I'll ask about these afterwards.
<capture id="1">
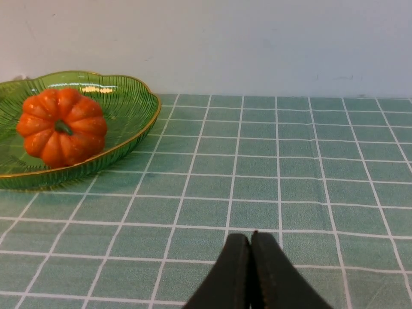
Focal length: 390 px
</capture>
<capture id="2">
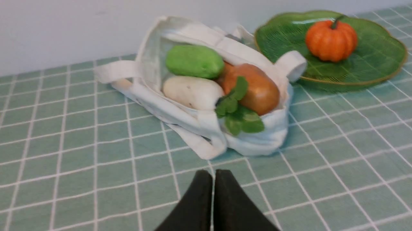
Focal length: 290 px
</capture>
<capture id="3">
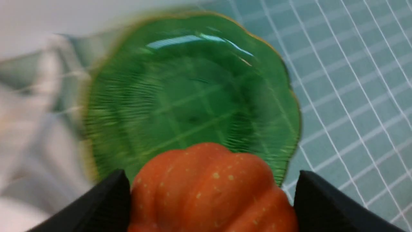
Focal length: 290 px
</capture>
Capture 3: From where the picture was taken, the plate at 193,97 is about 35.5cm away.
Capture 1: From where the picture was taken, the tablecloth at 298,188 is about 38.9cm away.
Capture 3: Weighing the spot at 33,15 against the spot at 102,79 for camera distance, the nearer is the spot at 33,15.
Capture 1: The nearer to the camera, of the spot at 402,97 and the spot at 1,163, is the spot at 1,163.
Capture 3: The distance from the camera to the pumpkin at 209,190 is 9.8cm.
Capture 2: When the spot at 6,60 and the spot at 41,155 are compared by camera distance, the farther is the spot at 6,60.
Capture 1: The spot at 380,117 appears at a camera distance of 50.9cm.
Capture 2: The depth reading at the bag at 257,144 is 36.5cm.
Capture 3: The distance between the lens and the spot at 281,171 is 35.2cm.
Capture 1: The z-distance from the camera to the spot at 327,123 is 50.0cm.
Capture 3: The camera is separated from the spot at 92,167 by 29.4cm.
